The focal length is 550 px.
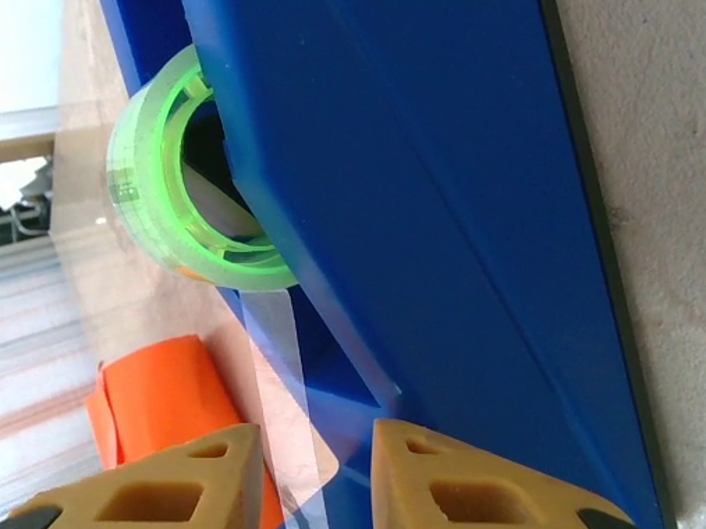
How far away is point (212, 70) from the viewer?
0.246 feet

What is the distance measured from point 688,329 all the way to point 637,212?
0.023 m

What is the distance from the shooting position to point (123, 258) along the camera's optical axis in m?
0.467

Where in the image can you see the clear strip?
(291, 391)

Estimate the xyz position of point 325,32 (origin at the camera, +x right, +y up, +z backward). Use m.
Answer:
(-0.004, 0.032, -0.076)

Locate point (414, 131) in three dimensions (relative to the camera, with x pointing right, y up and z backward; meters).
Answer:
(0.009, 0.020, -0.083)

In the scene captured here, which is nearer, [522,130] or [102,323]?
[522,130]

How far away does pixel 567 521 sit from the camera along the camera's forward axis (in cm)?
6.4

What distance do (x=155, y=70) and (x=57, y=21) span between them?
489mm

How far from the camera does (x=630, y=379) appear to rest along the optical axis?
10.8cm

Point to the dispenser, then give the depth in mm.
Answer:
(430, 169), 85 mm

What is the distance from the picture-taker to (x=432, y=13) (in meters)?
0.085

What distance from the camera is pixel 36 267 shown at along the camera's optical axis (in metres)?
0.858

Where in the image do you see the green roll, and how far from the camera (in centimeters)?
(173, 183), 7.9 centimeters

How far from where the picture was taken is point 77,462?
0.824m

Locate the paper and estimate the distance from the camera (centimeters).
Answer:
(159,405), 27.9 centimeters

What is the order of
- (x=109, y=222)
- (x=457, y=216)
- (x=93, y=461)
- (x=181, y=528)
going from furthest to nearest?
1. (x=93, y=461)
2. (x=109, y=222)
3. (x=457, y=216)
4. (x=181, y=528)

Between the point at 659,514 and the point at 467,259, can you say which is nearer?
the point at 467,259

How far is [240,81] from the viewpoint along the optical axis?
7.1cm
